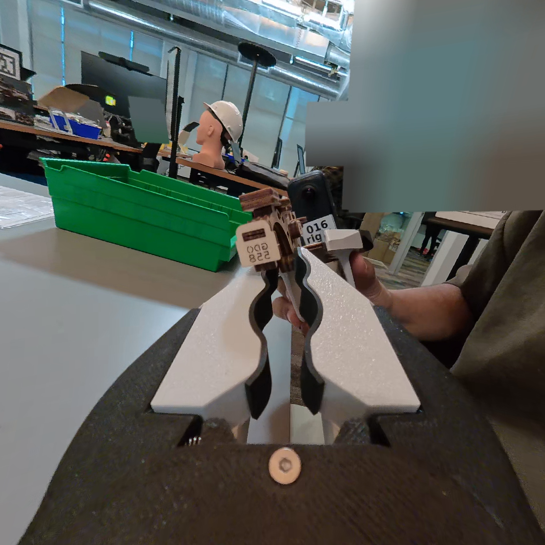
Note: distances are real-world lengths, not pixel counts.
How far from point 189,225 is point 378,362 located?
401 mm

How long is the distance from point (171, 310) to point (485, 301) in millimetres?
385

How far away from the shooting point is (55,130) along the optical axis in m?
2.203

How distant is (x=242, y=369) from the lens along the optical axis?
7.2cm

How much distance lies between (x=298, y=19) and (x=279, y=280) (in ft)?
16.233

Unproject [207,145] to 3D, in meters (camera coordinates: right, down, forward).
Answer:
(-0.383, -0.764, 1.698)

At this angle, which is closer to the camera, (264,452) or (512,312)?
(264,452)

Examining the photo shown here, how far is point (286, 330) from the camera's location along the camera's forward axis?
346 millimetres

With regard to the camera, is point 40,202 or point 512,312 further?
point 40,202

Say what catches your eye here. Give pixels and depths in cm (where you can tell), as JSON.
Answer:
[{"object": "monitor", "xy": [121, 85]}, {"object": "white printed sticker", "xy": [318, 233]}, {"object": "grey table", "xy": [54, 308], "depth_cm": 27.8}, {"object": "green bin", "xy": [135, 217], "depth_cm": 43.6}]

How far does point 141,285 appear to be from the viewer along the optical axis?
1.191 feet

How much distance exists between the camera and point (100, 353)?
23.8 centimetres

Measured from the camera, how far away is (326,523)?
4.1cm

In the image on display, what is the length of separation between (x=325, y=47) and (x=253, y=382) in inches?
221.71

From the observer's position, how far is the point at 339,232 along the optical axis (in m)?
0.181

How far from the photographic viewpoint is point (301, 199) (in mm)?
299

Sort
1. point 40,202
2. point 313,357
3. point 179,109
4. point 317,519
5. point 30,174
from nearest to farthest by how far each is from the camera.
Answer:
point 317,519 → point 313,357 → point 40,202 → point 179,109 → point 30,174

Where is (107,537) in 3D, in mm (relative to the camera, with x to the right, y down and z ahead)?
(-25, 41, 42)
